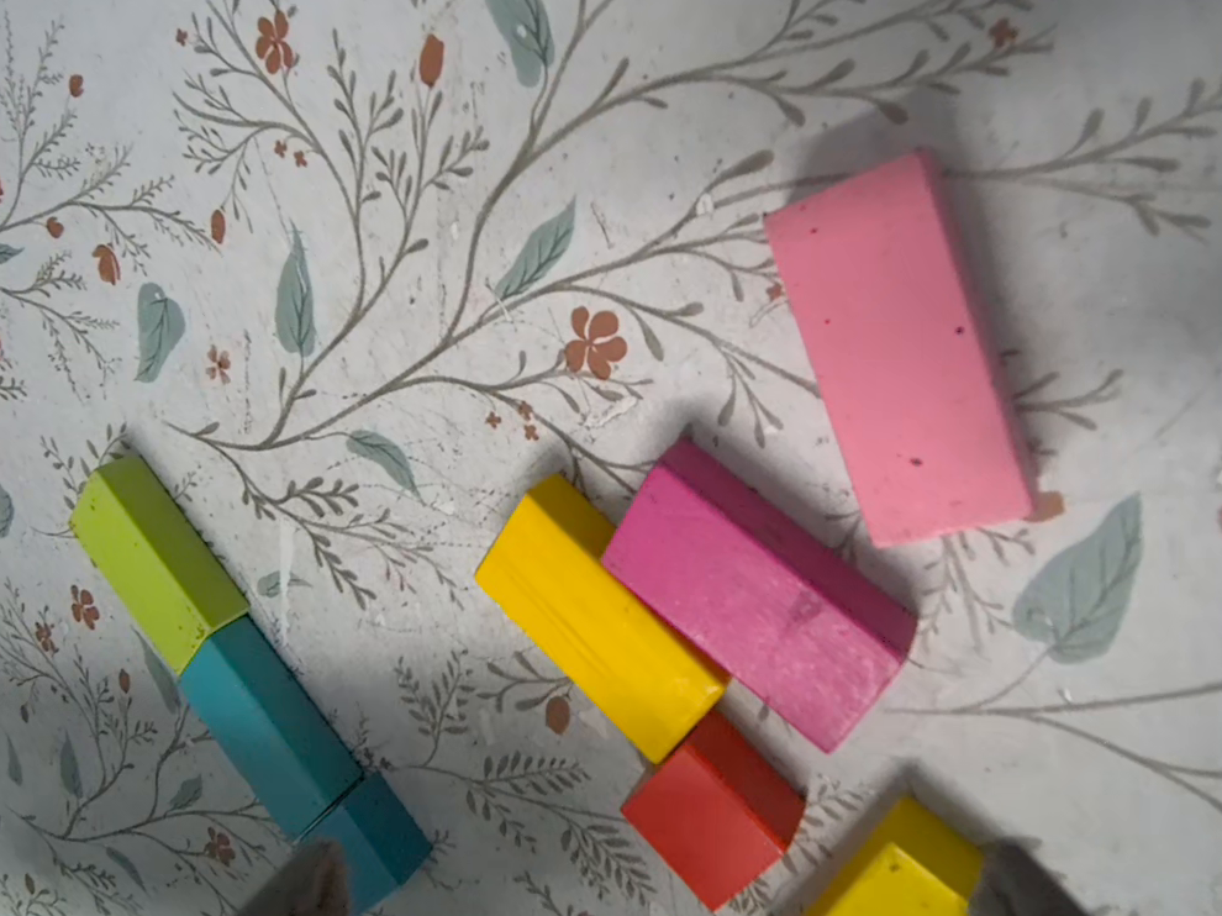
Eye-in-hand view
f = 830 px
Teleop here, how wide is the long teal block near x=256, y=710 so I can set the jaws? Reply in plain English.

My estimate is 3.0 cm.

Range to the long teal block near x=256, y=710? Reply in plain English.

Looks like 24.9 cm.

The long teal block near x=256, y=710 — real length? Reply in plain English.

It's 6.0 cm long.

